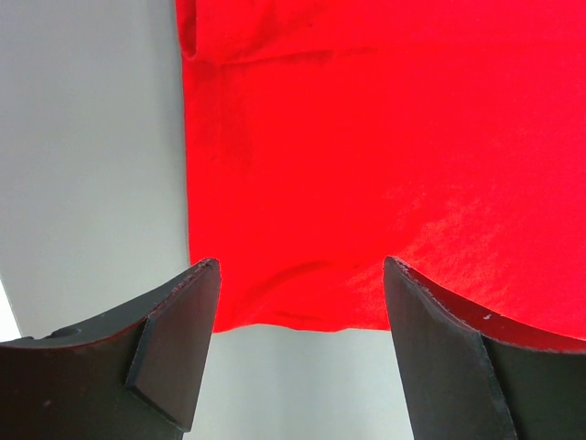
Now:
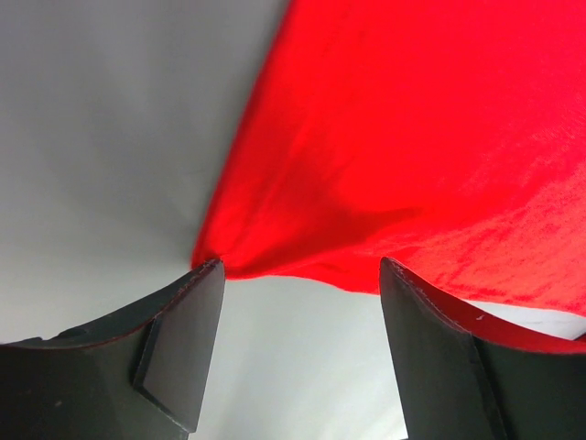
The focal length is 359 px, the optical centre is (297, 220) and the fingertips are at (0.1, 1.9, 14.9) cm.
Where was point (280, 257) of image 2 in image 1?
[235, 305]
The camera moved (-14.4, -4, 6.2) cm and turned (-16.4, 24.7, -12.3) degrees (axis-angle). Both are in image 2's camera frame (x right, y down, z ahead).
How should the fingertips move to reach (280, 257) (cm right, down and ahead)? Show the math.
In image 1: (235, 305)
Lens distortion: small
Without the rotation = (235, 305) rotated by (16.4, -24.7, 12.3) degrees = (45, 169)
Shift in x = 45 - 280 = -235 px
Pixels from centre = 45 - 297 = -252 px
Depth = (focal length · move right - pixels from centre · move ahead) / shift = (359 · (-14.4) - (-252) · 6.2) / (-235) = (-5169.6 - (-1562.4)) / (-235) = -3607.2 / (-235) = 15.3 cm
Right of the camera = (x - centre x) · depth / focal length = (280 - 297) · 15.3 / 359 = -0.7 cm
Down from the camera = (y - centre y) · depth / focal length = (257 - 220) · 15.3 / 359 = 1.6 cm
Offset = (right, down, depth) - fingertips = (-0.7, 1.6, 15.3) - (0.1, 1.9, 14.9) = (-0.8, -0.3, 0.4) cm
Between the fingers? maybe
